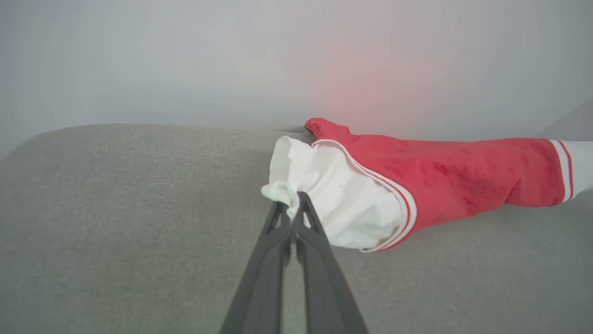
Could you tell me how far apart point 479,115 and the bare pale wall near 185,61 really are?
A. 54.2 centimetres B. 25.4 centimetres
A
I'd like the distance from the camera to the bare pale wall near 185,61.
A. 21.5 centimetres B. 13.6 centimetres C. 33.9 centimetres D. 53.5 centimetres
C
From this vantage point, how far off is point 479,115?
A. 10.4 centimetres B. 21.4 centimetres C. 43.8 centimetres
C
